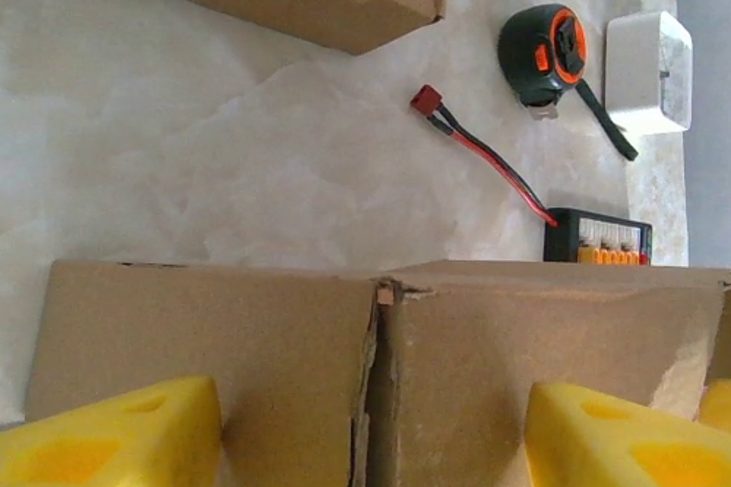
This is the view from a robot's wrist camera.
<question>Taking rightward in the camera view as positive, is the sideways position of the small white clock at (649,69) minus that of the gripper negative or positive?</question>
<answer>Positive.</answer>
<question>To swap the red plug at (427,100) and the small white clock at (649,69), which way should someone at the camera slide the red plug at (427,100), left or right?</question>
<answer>Right.</answer>
